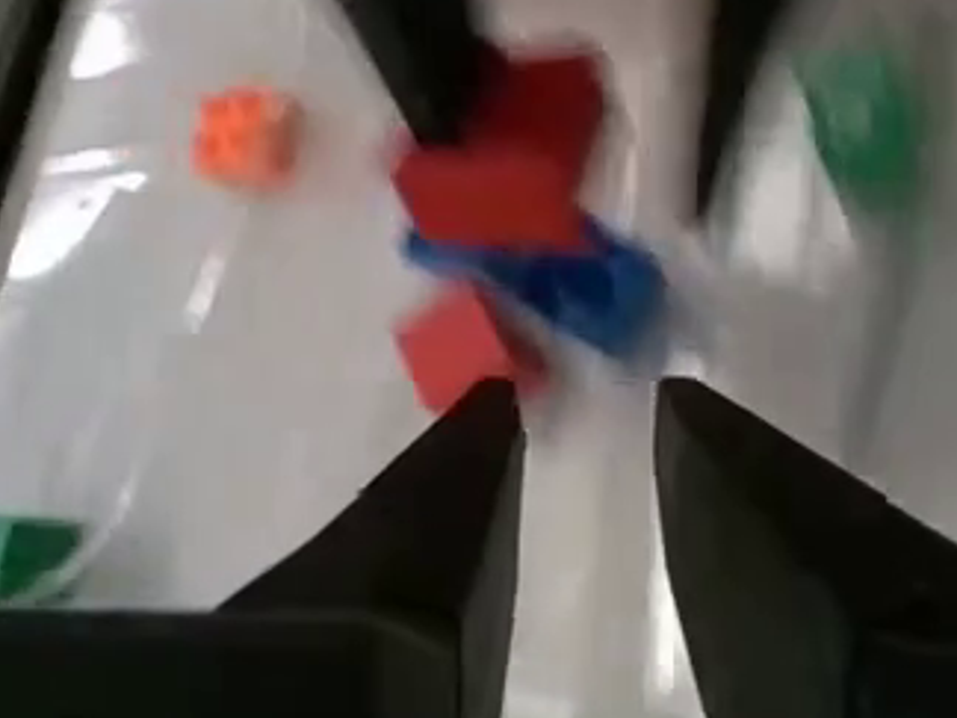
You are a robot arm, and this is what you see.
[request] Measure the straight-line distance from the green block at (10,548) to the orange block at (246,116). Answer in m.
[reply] 0.178m
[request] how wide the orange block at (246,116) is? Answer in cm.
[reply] 3.9cm
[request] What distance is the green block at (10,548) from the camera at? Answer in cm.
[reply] 33.9cm
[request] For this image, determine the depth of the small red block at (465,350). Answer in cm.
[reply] 27.2cm
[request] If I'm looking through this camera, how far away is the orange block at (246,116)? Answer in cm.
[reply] 36.5cm
